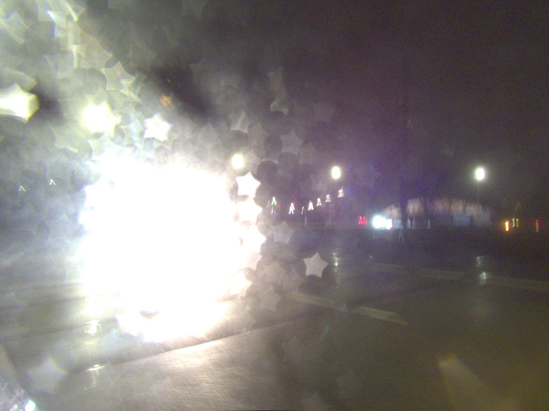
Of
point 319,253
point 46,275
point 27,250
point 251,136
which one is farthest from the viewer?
point 27,250

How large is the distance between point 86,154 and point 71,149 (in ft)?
5.18

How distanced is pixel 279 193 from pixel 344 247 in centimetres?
5476

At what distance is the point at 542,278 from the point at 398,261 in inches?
141

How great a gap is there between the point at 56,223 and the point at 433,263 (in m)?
48.4

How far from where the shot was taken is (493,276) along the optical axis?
8.35 m

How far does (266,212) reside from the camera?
70.0 metres

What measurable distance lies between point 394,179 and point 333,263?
7740 mm

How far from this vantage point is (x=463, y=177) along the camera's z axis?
80761 millimetres

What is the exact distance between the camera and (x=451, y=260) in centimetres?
1102

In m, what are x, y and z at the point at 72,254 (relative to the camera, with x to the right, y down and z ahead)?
(-7.58, 1.81, 12.68)

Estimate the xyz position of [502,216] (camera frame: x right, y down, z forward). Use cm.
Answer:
(5265, 248, 8043)

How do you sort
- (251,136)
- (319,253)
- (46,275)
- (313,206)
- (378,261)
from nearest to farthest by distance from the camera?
1. (251,136)
2. (46,275)
3. (378,261)
4. (319,253)
5. (313,206)

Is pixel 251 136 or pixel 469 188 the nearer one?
pixel 251 136

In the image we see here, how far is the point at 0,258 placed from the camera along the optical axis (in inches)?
451

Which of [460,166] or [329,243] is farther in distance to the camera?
[460,166]

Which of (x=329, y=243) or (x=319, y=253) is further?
(x=329, y=243)

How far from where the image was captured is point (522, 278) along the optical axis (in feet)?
26.0

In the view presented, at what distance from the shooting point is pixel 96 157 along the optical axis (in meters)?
35.3

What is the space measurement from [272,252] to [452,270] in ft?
20.8

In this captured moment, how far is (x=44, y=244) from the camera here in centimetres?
1763

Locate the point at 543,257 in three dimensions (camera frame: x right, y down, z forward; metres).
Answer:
(9.36, 1.74, 12.13)

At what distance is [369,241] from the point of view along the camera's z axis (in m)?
17.3
